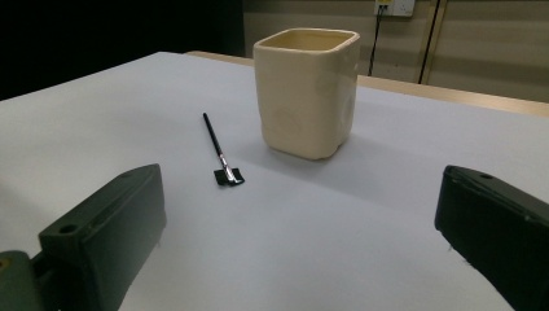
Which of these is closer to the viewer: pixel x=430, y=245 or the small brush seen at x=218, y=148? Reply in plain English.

Measured from the camera, the closer of pixel x=430, y=245 and the small brush seen at x=218, y=148 is pixel x=430, y=245.

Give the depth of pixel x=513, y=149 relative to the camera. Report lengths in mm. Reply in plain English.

Looking through the camera, pixel x=513, y=149 is about 277 mm away.

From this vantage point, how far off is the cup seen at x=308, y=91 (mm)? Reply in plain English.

The range from the camera to the cup seen at x=308, y=91 is 236 mm.

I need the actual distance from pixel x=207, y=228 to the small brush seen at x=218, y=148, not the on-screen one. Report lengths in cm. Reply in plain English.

A straight line from pixel x=207, y=228 to the small brush seen at x=218, y=148 would be 11.0 cm long.

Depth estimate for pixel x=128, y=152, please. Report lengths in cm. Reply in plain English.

The z-distance from the camera to pixel x=128, y=152 is 32.5 cm.

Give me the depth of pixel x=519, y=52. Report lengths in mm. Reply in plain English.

In camera coordinates, pixel x=519, y=52 has a depth of 1115 mm.

